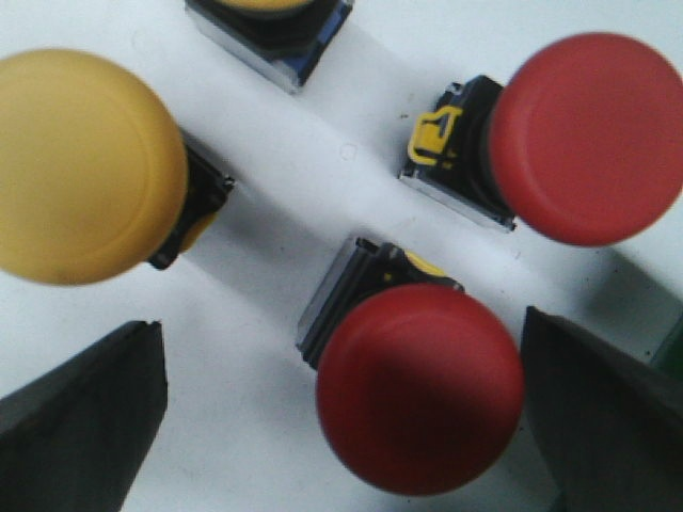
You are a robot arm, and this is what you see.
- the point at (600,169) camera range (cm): 9.3
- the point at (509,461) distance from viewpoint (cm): 17.7
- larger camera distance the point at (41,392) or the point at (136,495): point at (136,495)
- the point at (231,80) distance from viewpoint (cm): 15.7
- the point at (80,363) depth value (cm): 8.9
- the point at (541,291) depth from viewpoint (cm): 17.4
